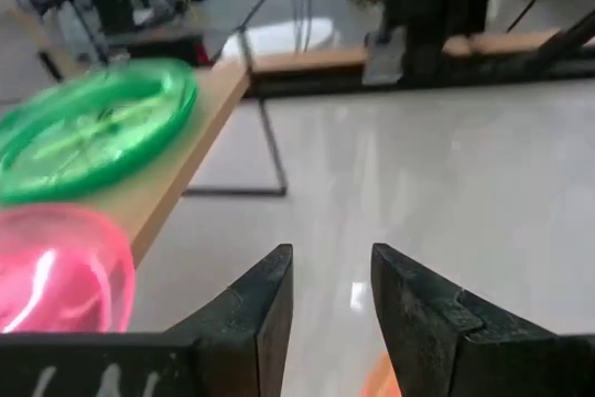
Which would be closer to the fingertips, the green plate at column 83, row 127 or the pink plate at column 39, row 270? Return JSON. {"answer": "pink plate"}
